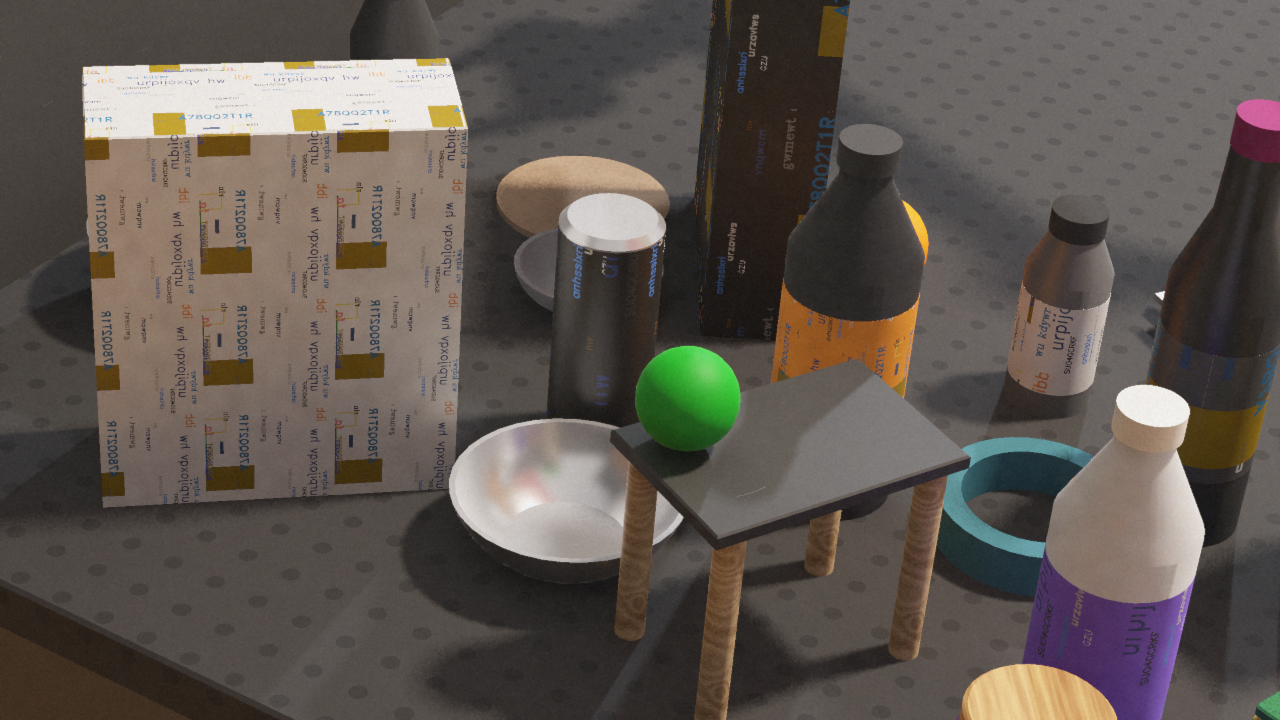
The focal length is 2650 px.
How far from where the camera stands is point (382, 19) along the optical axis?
1.484m

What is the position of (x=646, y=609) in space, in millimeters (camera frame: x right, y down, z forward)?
(3, 117, 1241)

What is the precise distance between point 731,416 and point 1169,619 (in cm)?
20.6

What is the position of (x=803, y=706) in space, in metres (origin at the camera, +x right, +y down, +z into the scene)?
(0.075, 0.159, 1.214)

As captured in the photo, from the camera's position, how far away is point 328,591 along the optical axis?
4.130 ft

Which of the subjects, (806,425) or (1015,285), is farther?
(1015,285)

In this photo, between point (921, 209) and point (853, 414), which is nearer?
point (853, 414)

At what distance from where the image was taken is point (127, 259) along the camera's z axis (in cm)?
122.4

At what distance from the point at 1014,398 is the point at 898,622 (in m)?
0.232

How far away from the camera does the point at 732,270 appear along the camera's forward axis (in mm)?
1442

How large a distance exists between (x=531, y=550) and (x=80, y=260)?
358 millimetres

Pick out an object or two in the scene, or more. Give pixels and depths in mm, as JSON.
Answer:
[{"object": "bowl", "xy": [550, 499], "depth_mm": 1323}, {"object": "can", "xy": [604, 307], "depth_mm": 1302}]

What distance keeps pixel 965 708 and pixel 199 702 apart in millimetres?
365

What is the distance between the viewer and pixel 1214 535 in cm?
133.5

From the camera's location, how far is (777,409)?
120.8 centimetres

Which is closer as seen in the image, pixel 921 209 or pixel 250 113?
pixel 250 113

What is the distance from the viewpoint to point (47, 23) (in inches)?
55.61

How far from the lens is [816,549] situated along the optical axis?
128.7cm
